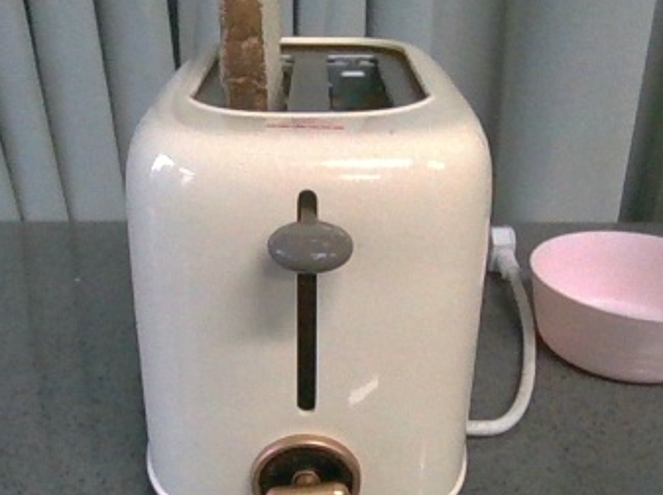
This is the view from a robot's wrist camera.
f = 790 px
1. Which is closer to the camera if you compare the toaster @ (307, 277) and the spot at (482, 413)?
toaster @ (307, 277)
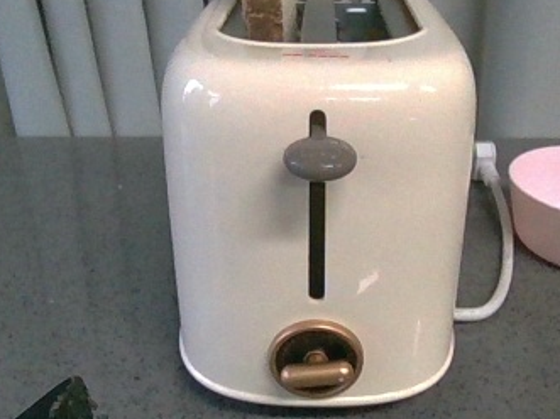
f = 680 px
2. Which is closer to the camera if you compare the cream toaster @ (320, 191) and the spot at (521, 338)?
cream toaster @ (320, 191)
